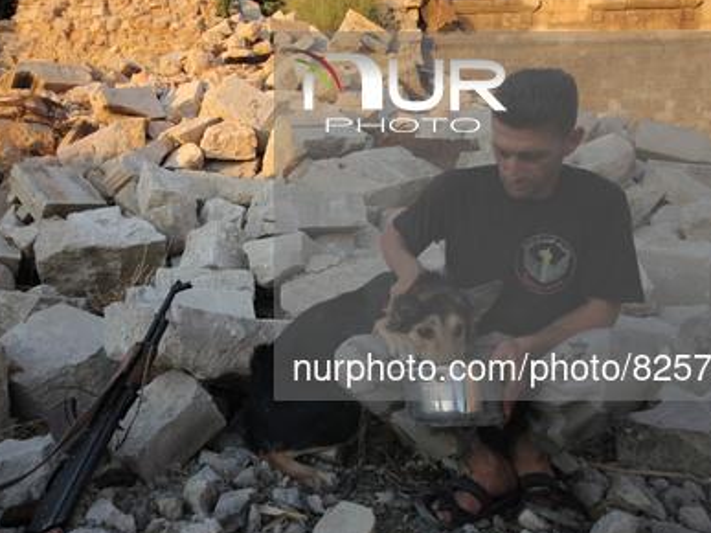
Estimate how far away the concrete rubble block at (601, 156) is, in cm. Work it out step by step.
Edges: (572, 153), (630, 177)
Actual size: about 26.2 cm
Apparent size = sqrt((630 - 572)^2 + (177 - 153)^2) = 63 px
Focal length: about 650 px
Distance from the camera = focal length * actual size / apparent size = 650 * 26.2 / 63 = 270.3 cm
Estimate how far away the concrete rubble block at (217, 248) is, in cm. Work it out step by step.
Edges: (180, 257), (246, 257)
Actual size: about 37.9 cm
Apparent size = 246 - 180 = 66 px
Distance from the camera = focal length * actual size / apparent size = 650 * 37.9 / 66 = 373.3 cm
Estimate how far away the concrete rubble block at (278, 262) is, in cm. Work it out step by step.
Edges: (247, 260), (313, 246)
Actual size: about 31.5 cm
Apparent size = sqrt((313 - 247)^2 + (260 - 246)^2) = 67 px
Distance from the camera = focal length * actual size / apparent size = 650 * 31.5 / 67 = 305.6 cm
